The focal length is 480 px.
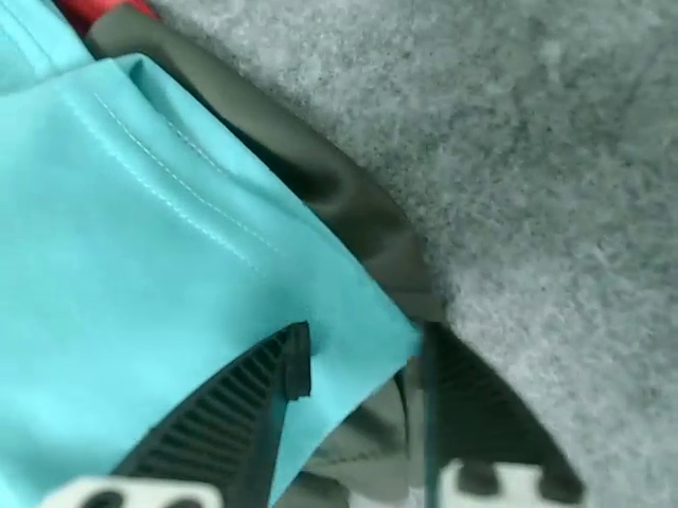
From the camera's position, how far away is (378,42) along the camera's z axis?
0.141 metres

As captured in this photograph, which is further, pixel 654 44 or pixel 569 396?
pixel 569 396

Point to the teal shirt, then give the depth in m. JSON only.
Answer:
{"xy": [138, 265], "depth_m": 0.139}

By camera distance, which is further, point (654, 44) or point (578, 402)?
point (578, 402)

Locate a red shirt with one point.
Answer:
[102,12]

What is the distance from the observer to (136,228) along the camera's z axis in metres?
0.138

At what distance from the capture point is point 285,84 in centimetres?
14.8

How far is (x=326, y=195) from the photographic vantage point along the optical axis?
0.463 feet

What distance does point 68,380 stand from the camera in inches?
5.48

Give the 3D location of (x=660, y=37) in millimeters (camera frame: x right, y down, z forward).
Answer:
(86, -58, 126)

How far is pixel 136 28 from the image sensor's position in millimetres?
141

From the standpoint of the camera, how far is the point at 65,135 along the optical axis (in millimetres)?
137

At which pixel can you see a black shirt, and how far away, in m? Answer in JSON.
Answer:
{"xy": [318, 181], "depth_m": 0.141}

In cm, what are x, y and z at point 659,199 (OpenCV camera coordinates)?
(9.0, -1.6, 13.4)

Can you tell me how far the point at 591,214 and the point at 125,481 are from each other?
0.433ft

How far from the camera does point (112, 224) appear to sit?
138mm

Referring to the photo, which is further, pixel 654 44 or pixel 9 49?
pixel 9 49

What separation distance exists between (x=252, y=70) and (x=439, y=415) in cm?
11.5

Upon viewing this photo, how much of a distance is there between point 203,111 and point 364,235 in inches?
2.30

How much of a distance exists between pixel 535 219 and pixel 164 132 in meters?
0.110
